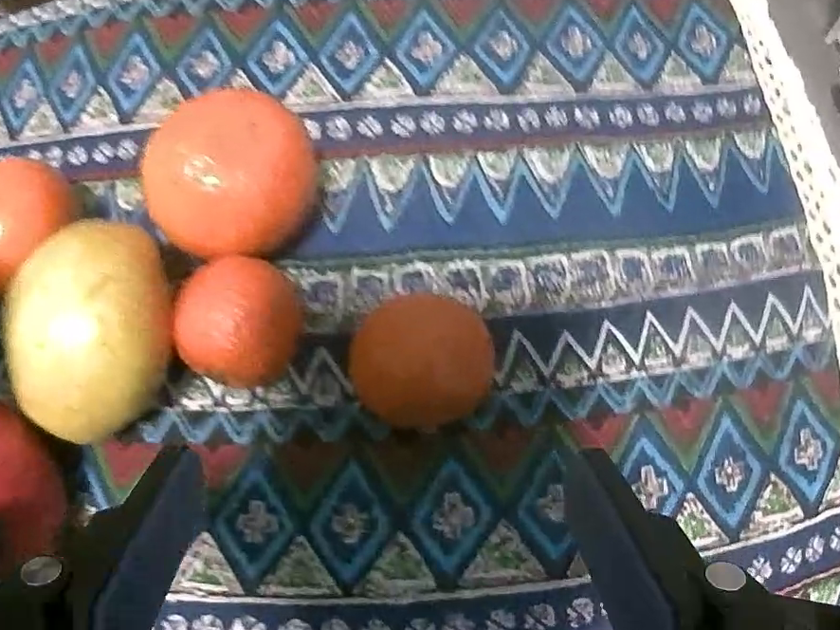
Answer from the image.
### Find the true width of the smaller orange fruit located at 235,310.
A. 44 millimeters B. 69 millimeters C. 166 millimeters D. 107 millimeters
A

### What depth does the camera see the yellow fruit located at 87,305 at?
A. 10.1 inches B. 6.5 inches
B

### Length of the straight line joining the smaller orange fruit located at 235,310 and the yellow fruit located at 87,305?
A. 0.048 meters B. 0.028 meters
A

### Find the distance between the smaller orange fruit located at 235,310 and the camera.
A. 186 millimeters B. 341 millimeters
A

